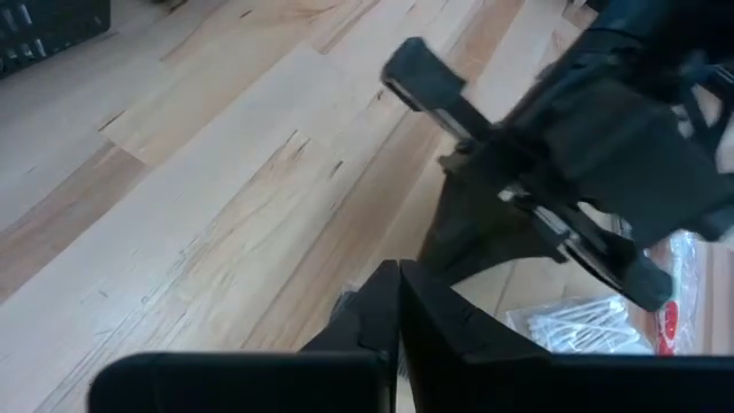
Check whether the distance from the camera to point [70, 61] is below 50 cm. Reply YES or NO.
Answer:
YES
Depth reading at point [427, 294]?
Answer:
8.0 cm
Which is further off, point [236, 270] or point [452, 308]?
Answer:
Point [236, 270]
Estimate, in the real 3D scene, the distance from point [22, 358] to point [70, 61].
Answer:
17.2 cm
